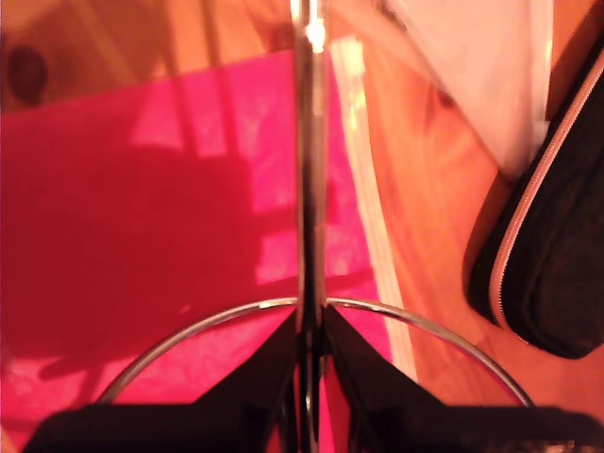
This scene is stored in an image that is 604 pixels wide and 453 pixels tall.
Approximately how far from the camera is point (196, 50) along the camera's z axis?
0.502 feet

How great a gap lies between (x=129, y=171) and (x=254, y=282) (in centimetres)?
6.6

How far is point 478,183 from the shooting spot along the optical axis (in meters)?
0.229

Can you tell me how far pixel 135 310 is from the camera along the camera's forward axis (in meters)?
0.162

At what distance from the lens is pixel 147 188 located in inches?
6.09

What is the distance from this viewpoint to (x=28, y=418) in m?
0.154

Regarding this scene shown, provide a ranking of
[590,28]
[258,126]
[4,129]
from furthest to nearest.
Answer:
[590,28], [258,126], [4,129]

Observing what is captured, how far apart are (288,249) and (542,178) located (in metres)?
0.133

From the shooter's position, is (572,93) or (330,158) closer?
(330,158)

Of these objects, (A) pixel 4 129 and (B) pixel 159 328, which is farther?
(B) pixel 159 328

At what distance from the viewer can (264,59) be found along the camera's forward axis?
16.3 cm

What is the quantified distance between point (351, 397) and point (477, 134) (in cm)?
17.7

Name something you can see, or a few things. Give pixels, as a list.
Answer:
- metallic stand (310,189)

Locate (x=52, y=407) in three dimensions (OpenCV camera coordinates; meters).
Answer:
(-0.093, 0.065, 0.156)

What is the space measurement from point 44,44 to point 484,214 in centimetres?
21.3

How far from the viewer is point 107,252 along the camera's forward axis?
0.153 metres

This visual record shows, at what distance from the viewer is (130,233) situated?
15.5 centimetres

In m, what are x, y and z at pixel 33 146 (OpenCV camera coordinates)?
(-0.088, -0.026, 0.137)
